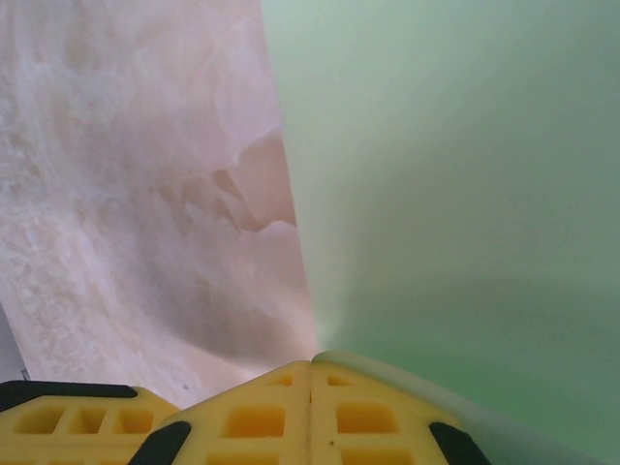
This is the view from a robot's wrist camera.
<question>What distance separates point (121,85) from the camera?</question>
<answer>0.143 m.</answer>
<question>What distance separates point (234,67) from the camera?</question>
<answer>0.103 m.</answer>
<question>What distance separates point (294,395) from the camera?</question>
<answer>0.072 m.</answer>
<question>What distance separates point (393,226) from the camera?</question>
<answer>0.091 m.</answer>
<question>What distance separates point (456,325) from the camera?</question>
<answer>0.087 m.</answer>
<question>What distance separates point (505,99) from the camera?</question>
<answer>0.067 m.</answer>
